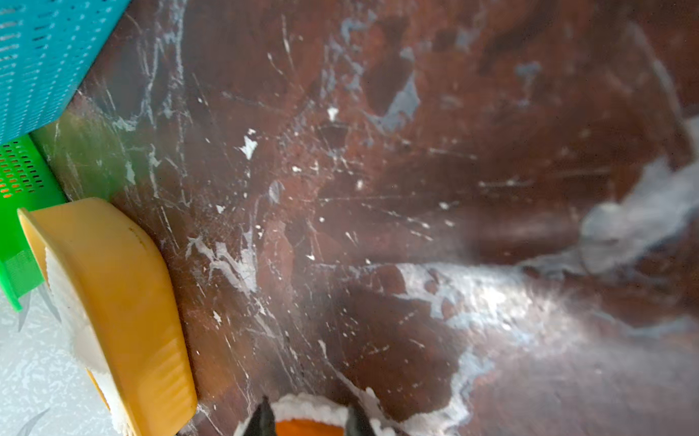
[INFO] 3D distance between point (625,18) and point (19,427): 94.3 centimetres
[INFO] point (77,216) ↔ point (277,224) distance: 20.2 centimetres
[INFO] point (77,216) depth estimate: 24.7 centimetres
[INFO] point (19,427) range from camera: 57.7 centimetres
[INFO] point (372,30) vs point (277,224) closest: point (372,30)
